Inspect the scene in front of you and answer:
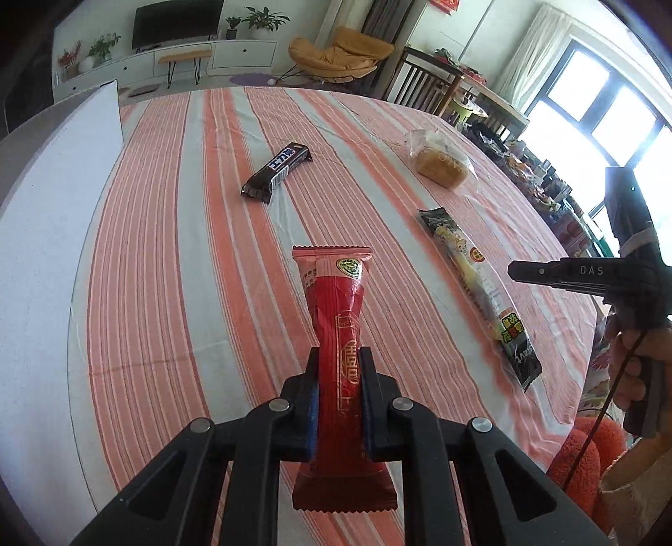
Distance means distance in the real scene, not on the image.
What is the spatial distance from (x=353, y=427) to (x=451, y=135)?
0.691 meters

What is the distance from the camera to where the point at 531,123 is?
190.7cm

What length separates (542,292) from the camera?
294 mm

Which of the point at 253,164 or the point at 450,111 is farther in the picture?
the point at 450,111

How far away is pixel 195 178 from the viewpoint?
0.667ft

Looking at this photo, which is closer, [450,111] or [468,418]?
[468,418]

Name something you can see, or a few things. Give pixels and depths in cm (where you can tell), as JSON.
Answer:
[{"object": "orange cushion", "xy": [584, 454]}, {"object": "white box", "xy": [55, 210]}, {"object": "red snack packet", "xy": [336, 319], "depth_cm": 11.5}, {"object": "striped tablecloth", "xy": [177, 235], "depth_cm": 16.8}, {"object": "dark chocolate bar", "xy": [277, 167], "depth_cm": 21.8}]

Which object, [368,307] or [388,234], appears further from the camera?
[388,234]

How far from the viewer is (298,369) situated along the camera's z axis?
150mm

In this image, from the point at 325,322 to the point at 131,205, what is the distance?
8.14 inches

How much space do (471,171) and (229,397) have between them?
391 millimetres

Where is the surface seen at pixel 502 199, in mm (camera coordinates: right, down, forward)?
(321, -174, 412)

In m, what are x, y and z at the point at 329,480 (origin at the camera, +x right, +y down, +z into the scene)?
(-0.003, 0.071, 0.076)

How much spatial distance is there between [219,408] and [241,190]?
17.5cm

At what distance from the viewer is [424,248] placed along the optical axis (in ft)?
0.803

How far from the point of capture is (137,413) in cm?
10.2

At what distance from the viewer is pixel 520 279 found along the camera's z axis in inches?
7.88

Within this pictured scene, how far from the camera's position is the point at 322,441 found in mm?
85
